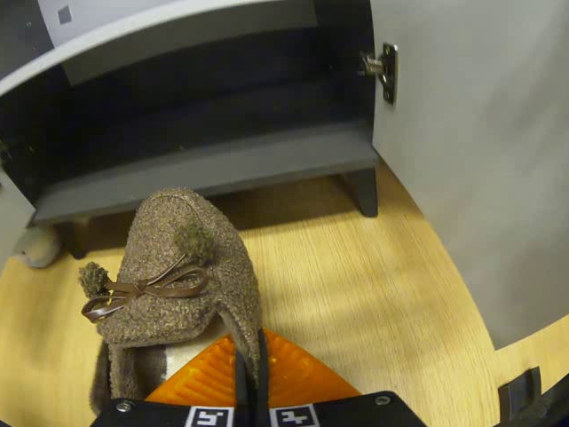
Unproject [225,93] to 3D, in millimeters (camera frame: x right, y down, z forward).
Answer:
(-111, -266, 498)

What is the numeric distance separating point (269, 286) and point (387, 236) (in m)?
0.184

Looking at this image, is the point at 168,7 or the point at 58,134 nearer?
the point at 168,7

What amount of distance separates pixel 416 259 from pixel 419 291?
54 millimetres

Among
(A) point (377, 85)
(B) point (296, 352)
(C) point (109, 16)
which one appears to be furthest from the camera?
(C) point (109, 16)

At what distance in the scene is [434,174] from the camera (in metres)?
0.208

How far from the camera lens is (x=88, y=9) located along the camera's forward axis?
11.06 inches

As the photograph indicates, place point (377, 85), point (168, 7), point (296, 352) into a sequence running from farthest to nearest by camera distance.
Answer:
point (377, 85)
point (168, 7)
point (296, 352)

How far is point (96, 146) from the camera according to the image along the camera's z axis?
15.93 inches

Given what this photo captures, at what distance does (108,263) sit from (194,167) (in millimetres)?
246

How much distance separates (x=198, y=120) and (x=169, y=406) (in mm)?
443

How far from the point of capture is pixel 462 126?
155 mm

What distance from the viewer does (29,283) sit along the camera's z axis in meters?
0.352

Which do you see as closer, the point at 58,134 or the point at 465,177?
the point at 465,177

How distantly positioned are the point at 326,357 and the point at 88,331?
0.323m

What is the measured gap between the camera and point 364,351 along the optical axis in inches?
10.94

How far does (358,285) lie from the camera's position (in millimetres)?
342

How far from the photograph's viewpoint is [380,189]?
457mm

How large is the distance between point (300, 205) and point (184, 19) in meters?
0.478

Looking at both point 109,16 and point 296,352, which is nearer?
point 296,352

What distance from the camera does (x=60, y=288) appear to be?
34.8 cm

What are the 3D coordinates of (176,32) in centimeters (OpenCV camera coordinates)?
(-20.5, -41.5, 42.8)

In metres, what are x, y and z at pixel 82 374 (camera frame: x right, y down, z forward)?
(-0.260, 0.258, 0.248)
